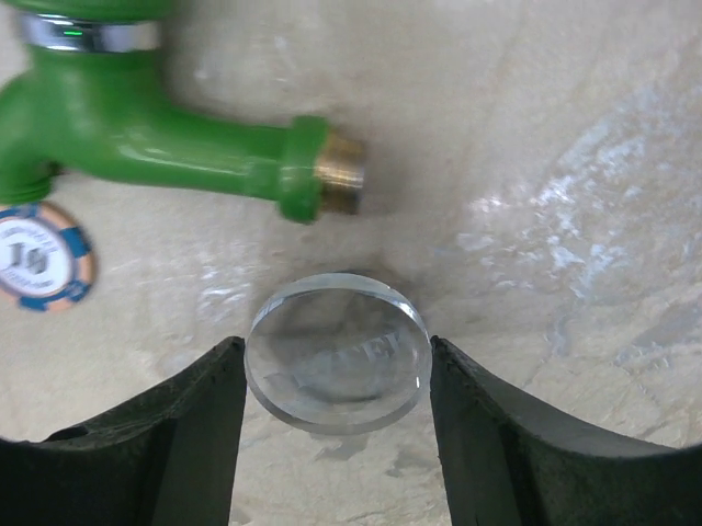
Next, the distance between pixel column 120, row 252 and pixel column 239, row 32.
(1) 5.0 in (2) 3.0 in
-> (2) 3.0 in
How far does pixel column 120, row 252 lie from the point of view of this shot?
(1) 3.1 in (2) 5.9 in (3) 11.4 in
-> (2) 5.9 in
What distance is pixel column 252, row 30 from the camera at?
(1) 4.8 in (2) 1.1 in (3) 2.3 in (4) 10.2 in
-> (1) 4.8 in
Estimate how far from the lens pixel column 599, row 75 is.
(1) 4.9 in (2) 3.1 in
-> (1) 4.9 in
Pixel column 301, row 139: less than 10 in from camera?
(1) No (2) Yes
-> (2) Yes
